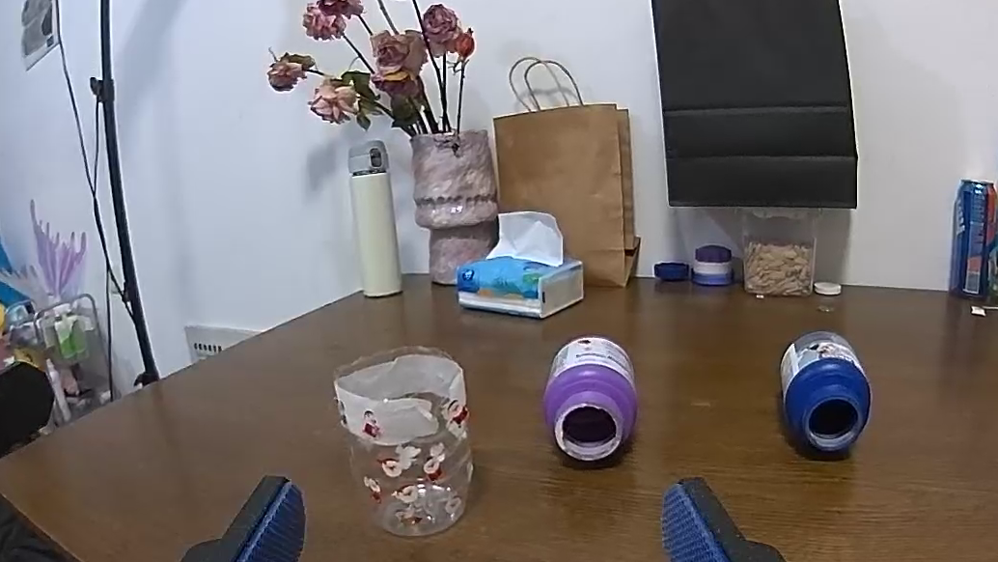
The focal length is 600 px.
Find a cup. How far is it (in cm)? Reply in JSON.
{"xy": [403, 410], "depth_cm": 29.3}
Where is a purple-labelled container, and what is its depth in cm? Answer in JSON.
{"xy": [591, 389], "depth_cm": 36.8}
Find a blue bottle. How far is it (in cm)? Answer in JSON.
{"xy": [827, 398], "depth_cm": 32.7}
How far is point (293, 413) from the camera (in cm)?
50.7
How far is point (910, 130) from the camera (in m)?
0.660
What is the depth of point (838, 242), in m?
0.762
